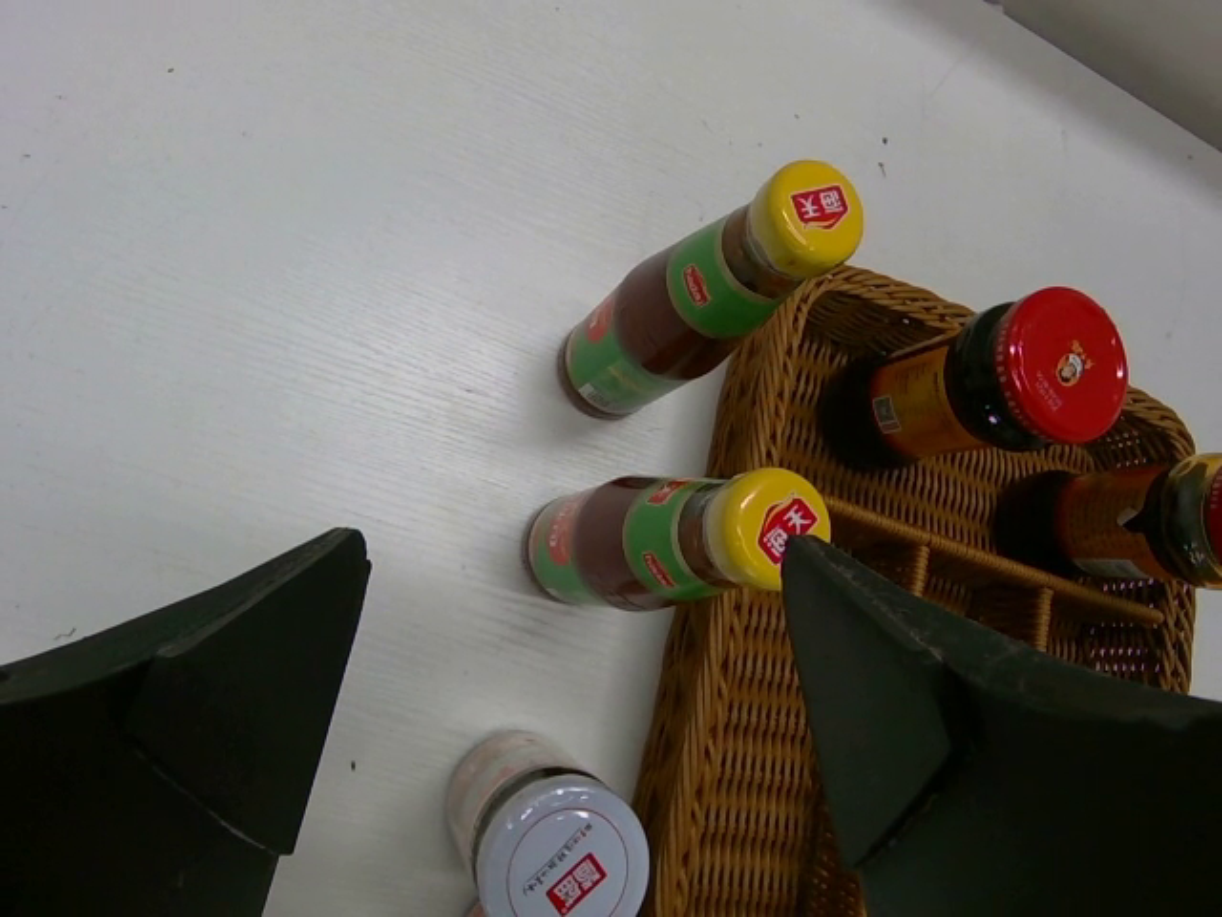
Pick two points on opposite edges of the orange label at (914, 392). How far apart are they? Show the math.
Physical size ≈ 4.9 cm
Edge pixels: (901, 358), (937, 453)
Size in the image = sqrt((937 - 901)^2 + (453 - 358)^2) = 102 px
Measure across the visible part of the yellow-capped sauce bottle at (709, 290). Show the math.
Physical size ≈ 4.0 cm
Edge pixels: (678, 242), (741, 338)
Size in the image = sqrt((741 - 678)^2 + (338 - 242)^2) = 115 px
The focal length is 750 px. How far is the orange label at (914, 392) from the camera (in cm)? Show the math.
Distance from the camera = focal length * physical size / size in the image = 750 * 4.9 / 102 = 36.0 cm
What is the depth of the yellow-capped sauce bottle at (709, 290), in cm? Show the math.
Distance from the camera = focal length * physical size / size in the image = 750 * 4.0 / 115 = 26.1 cm
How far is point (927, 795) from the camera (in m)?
0.082
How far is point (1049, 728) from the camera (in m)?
0.059
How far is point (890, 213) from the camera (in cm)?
47.2
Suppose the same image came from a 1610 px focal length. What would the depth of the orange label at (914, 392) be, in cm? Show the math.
Distance from the camera = focal length * physical size / size in the image = 1610 * 4.9 / 102 = 77.3 cm
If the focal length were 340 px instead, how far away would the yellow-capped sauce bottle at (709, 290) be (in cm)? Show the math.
Distance from the camera = focal length * physical size / size in the image = 340 * 4.0 / 115 = 11.8 cm
